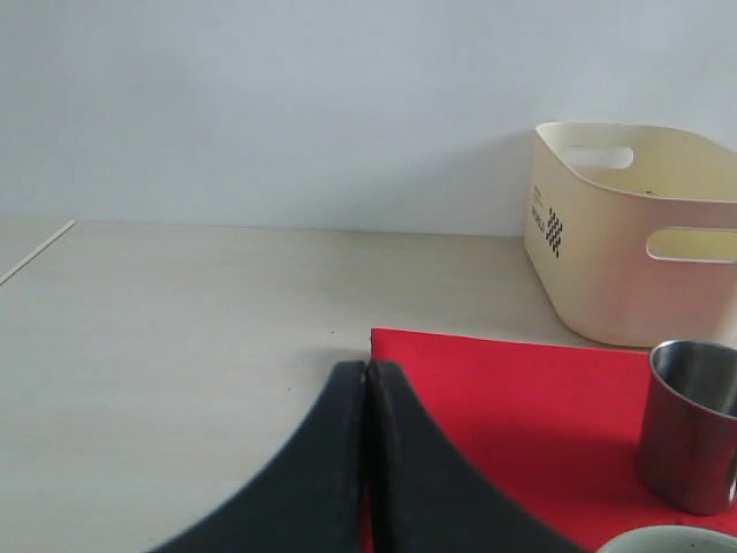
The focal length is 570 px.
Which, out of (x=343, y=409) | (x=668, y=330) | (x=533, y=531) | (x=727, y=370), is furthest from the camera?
(x=668, y=330)

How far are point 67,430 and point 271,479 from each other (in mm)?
383

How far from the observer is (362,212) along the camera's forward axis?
2.272 ft

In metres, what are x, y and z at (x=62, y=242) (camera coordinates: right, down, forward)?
(-0.346, -0.010, 0.652)

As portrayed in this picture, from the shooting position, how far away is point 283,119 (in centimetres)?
65.0

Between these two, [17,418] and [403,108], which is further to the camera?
[403,108]

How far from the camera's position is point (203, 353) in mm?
470

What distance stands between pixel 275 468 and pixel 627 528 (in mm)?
302

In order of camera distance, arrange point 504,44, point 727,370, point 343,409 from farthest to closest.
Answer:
point 504,44
point 727,370
point 343,409

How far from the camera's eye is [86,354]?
46.5 cm

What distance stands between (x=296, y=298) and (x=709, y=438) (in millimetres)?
356

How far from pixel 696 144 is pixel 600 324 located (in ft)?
0.867

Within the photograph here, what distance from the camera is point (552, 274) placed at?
0.550 meters

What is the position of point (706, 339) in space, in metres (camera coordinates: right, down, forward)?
(0.288, 0.075, 0.485)

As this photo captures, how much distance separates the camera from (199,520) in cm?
32.0

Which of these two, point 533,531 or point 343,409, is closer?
point 533,531

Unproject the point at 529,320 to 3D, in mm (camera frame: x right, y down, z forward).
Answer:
(151, 65, 527)

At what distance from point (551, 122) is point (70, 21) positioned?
535 mm

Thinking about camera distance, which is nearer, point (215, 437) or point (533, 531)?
point (533, 531)

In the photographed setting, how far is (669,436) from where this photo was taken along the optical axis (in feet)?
1.071

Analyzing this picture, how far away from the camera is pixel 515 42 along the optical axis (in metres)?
0.604

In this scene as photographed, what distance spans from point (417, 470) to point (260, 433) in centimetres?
33.9

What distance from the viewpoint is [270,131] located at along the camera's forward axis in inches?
25.86
